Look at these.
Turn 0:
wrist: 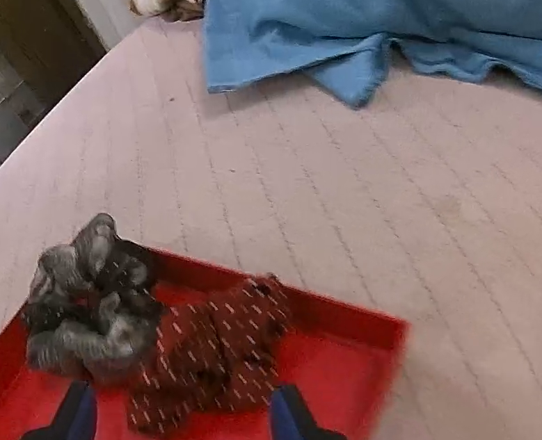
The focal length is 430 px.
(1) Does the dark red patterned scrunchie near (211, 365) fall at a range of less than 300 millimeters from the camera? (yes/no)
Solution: Yes
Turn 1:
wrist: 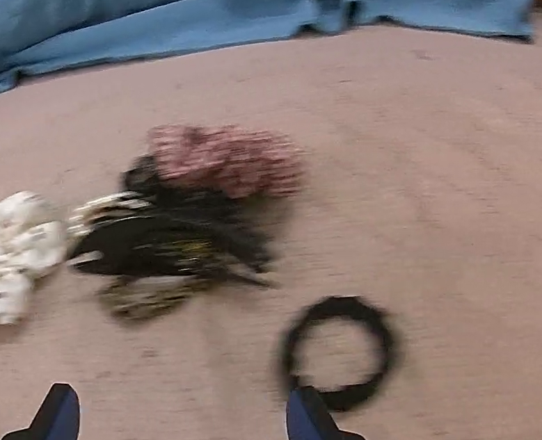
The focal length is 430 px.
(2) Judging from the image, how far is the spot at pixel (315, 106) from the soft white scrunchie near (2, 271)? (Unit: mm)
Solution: ~250 millimeters
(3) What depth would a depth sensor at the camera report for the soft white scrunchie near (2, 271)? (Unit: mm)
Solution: ~219 millimeters
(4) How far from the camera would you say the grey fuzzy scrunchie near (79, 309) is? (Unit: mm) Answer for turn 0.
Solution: ~224 millimeters
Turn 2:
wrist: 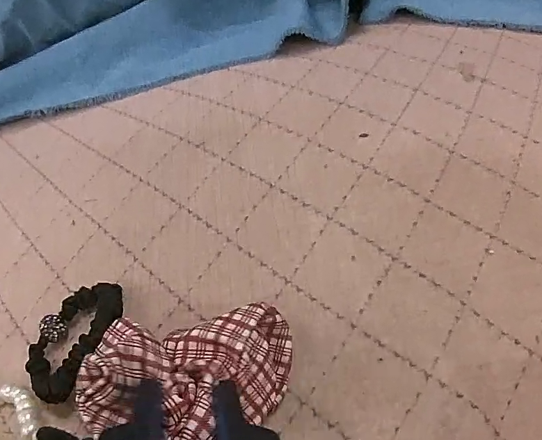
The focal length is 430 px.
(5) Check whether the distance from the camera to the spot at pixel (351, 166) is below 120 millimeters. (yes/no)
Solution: No
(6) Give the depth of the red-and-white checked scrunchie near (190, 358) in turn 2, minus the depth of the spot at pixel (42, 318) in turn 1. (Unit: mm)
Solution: -94 millimeters
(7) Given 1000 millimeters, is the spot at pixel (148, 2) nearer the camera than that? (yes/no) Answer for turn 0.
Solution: Yes
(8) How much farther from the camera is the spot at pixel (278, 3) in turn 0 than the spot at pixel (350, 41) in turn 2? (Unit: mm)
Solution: 146 millimeters
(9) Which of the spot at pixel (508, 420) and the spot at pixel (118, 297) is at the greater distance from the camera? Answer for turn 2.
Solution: The spot at pixel (118, 297)
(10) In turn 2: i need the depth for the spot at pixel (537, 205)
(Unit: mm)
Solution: ~170 millimeters
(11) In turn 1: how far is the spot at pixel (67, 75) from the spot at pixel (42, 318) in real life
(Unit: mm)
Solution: ~342 millimeters
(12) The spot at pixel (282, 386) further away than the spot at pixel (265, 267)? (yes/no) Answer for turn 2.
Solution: No
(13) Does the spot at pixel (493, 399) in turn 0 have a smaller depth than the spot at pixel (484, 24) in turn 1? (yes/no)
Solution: Yes
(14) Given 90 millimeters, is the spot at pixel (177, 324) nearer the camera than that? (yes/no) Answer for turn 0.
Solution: No
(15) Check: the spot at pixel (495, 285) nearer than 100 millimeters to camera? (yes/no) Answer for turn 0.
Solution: No
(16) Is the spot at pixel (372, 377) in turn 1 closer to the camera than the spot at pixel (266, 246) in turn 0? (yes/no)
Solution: Yes
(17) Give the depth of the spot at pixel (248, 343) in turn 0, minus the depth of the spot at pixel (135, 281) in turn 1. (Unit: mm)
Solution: -39 millimeters
